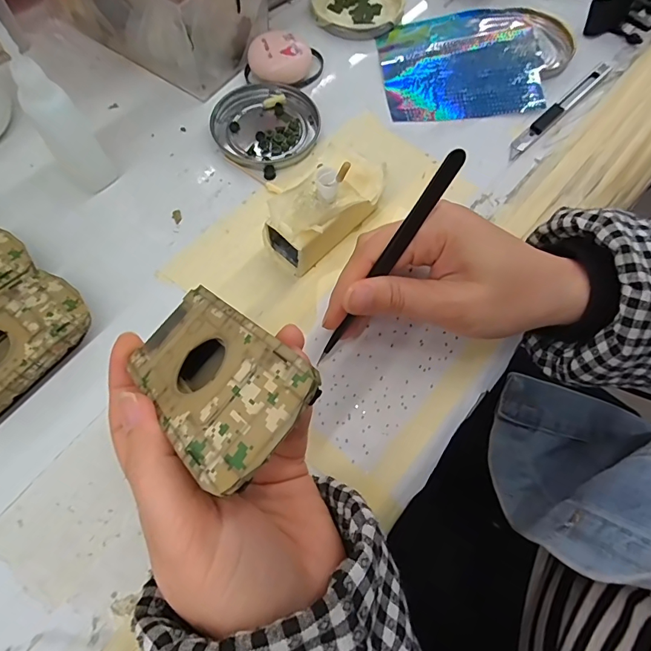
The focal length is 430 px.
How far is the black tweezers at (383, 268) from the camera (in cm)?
22.0
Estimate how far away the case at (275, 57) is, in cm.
33.9
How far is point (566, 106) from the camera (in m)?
0.339
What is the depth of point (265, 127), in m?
0.321
